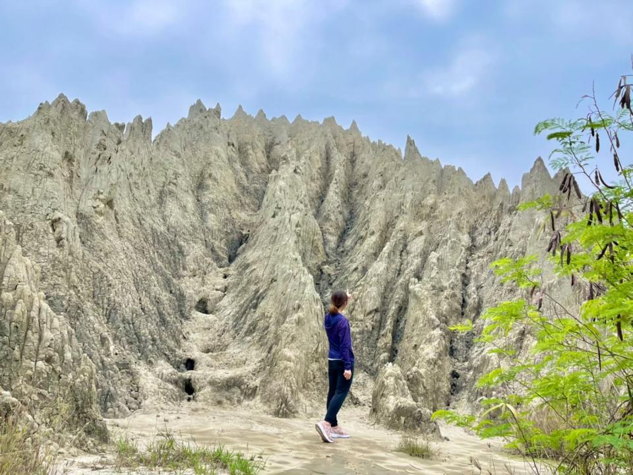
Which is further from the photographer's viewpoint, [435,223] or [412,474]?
[435,223]

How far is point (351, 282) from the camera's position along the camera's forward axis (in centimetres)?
1875

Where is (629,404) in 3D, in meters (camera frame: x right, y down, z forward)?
(2.60, 1.39, 4.25)

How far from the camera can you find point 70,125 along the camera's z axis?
603 inches

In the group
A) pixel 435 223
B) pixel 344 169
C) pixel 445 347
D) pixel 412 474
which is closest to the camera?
pixel 412 474

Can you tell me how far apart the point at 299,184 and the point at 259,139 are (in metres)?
5.78

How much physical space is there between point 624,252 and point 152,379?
10516mm

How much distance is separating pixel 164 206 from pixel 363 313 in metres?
7.74

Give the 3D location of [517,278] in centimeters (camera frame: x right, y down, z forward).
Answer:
(204, 42, 520)

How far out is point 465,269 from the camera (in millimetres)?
18219

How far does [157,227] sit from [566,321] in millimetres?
14023

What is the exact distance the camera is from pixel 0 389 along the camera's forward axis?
5.77 m

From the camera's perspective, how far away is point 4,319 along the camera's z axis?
24.4 ft

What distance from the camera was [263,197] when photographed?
70.0 feet

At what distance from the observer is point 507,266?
5133 millimetres

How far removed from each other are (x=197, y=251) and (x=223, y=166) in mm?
4844

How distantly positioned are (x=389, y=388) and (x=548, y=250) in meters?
8.58

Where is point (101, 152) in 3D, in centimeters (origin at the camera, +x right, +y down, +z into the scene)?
(-662, -264, 1582)

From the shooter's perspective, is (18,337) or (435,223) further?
(435,223)

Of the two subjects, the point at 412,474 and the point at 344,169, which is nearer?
the point at 412,474

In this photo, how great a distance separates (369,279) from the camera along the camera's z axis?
17.9 meters

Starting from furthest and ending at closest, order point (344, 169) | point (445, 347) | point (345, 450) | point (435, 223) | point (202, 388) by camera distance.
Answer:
point (344, 169)
point (435, 223)
point (445, 347)
point (202, 388)
point (345, 450)

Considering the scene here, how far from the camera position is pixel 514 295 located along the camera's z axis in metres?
16.2
